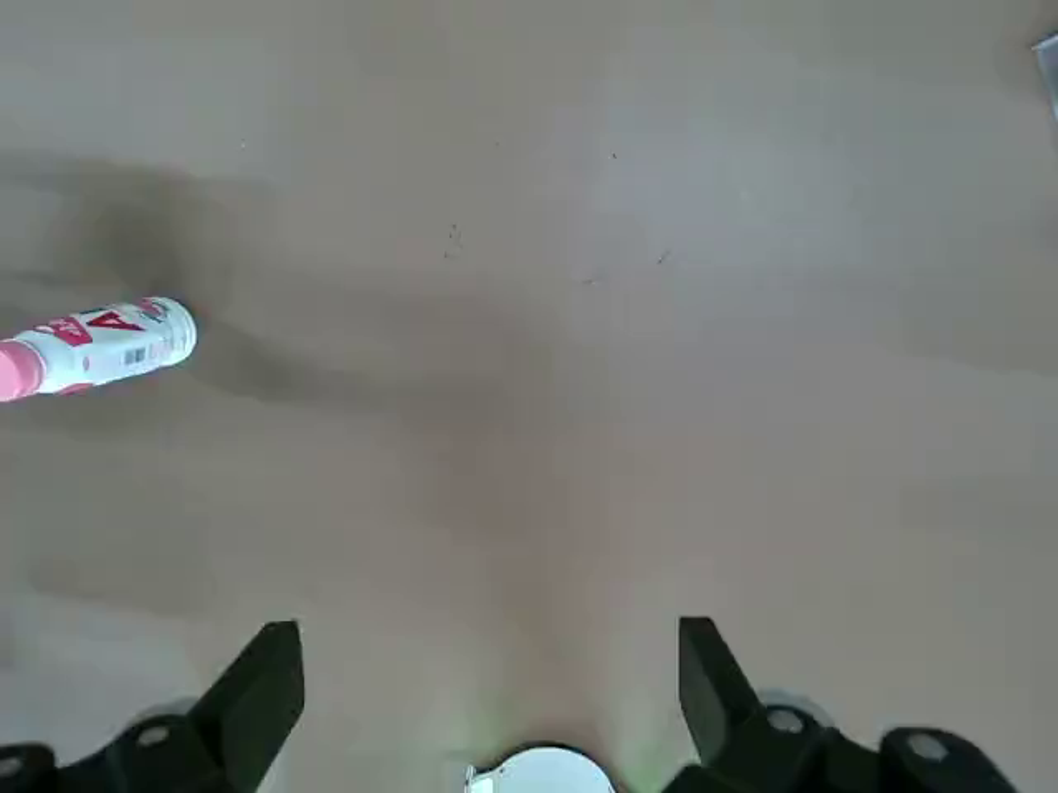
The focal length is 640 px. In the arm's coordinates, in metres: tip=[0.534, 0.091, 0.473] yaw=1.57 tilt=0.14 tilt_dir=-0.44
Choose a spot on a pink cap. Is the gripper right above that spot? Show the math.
Pink cap: at (20, 362)
Spot straight below the gripper: (552, 340)
Error right in the image ~ -0.356 m
Error up in the image ~ 0.014 m (as if seen from straight overhead; perspective puts the point's pixel below the landing spot)
Image right, in the arm's axes = (cos(yaw), sin(yaw)) = (cos(1.57), sin(1.57)) = (0.001, 1.000)
Image up, in the arm's axes = (-sin(yaw), cos(yaw)) = (-1.000, 0.001)
Move = error right * image right + error up * image up = -0.356 * (0.001, 1.000) + 0.014 * (-1.000, 0.001) = (-0.014, -0.356) m
New position = tip + move = (0.534, 0.091) + (-0.014, -0.356) = (0.520, -0.265) m
Length of the move = sqrt((-0.014)**2 + (-0.356)**2) = 0.356 m
Lined up (within 0.02 m)? 0.356 >= 0.02, so no
